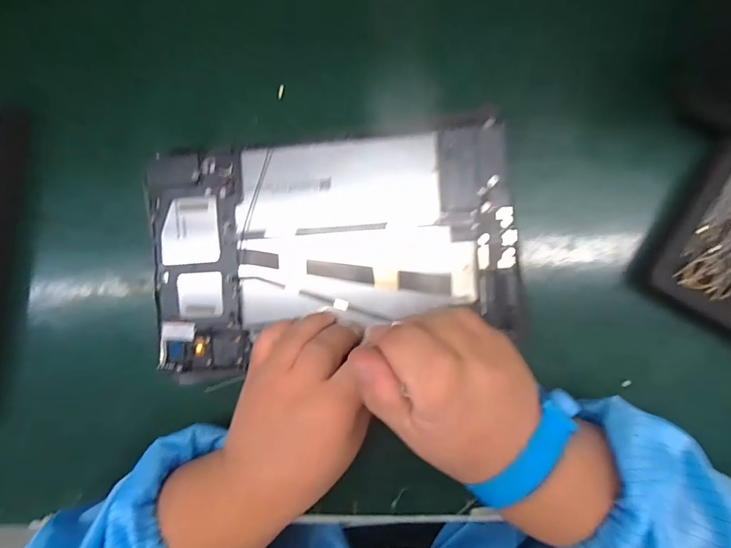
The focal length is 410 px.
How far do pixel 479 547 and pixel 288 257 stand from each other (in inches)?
9.00

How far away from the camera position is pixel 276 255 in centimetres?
28.0

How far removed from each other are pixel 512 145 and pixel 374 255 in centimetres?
12.3

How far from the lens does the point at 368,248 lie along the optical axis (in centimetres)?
26.8

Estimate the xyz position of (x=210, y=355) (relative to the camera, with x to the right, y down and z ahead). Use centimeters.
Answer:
(-10.4, 5.5, 28.6)

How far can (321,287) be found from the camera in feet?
0.902

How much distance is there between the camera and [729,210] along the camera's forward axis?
9.42 inches

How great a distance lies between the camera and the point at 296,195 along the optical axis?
0.906 feet

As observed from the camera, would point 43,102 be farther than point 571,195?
Yes

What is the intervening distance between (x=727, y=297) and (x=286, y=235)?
285 millimetres

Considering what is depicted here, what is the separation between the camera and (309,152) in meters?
0.275

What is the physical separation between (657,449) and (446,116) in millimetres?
222

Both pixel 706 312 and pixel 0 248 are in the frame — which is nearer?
pixel 706 312

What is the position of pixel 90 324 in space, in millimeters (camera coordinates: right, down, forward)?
(-210, 39, 332)

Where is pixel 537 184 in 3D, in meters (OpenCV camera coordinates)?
(0.120, -0.062, 0.277)

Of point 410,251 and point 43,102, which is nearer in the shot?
point 410,251

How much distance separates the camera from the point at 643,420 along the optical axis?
20.0 cm

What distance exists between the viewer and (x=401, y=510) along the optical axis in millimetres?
292

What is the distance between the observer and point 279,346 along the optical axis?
9.66 inches

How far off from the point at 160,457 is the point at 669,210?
0.348 m
